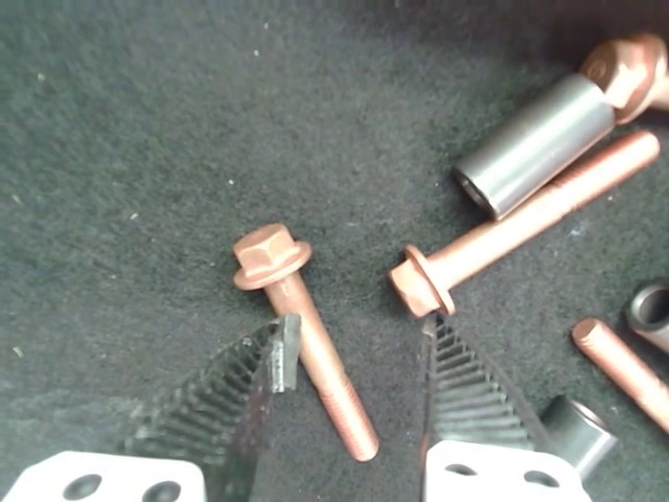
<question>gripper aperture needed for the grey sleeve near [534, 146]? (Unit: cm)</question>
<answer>1.7 centimetres.</answer>
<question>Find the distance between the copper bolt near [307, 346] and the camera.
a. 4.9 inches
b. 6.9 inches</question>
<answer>a.</answer>
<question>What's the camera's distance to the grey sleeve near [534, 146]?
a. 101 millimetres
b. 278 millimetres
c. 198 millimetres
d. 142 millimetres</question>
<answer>a.</answer>
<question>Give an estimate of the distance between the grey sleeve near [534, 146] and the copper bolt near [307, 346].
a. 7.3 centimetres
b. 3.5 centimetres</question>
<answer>a.</answer>
